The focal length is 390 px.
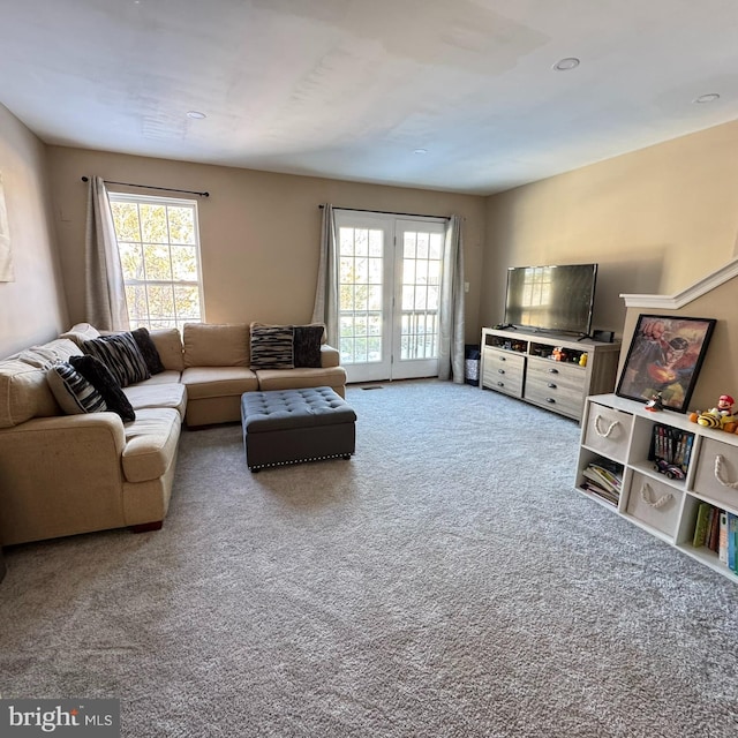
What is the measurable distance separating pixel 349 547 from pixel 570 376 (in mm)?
2881

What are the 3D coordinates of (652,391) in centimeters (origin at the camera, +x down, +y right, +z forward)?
(13, 165, 230)

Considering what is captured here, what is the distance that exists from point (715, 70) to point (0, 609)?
4.36m

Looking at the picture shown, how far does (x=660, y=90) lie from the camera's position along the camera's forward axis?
2.46 meters

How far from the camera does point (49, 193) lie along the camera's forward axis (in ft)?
11.9

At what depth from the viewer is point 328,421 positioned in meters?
2.77

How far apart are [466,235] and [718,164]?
284 centimetres

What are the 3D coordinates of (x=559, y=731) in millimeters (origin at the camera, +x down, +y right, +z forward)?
(1060, 558, 1154)

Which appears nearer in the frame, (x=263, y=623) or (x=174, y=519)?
(x=263, y=623)

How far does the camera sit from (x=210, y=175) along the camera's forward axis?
421 centimetres

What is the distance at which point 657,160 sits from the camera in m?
3.41

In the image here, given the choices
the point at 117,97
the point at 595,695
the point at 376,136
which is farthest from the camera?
the point at 376,136

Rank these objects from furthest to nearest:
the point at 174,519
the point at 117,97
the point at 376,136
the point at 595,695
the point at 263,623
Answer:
the point at 376,136 → the point at 117,97 → the point at 174,519 → the point at 263,623 → the point at 595,695

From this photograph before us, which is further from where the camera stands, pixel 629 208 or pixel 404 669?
pixel 629 208

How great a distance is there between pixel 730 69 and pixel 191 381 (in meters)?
4.14

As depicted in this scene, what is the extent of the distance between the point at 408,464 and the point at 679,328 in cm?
184

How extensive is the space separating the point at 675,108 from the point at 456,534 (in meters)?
3.20

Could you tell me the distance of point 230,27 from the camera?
6.19 ft

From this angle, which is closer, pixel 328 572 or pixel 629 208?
pixel 328 572

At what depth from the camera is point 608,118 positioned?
113 inches

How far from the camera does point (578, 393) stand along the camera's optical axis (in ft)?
12.3

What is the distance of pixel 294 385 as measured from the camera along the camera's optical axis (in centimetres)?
365

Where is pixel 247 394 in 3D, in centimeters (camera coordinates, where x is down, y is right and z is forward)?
(21, -99, 321)
